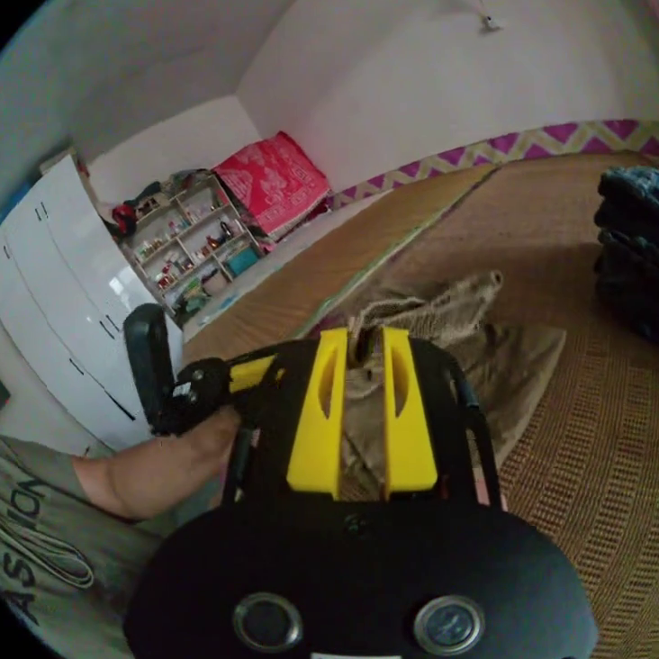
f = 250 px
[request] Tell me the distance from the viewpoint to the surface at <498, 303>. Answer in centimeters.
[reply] The range from the camera to the surface at <498, 303> is 38.3 cm.
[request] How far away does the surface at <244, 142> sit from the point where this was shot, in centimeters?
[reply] The surface at <244, 142> lies at roughly 264.5 cm from the camera.
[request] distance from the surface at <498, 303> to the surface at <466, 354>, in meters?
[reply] A string stretched from the surface at <498, 303> to the surface at <466, 354> would measure 0.133 m.
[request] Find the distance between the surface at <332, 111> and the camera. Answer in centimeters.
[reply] Seen from the camera, the surface at <332, 111> lies at a depth of 179.1 cm.
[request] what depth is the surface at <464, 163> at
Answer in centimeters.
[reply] The depth of the surface at <464, 163> is 137.1 cm.
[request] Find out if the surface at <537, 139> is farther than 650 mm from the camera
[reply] yes
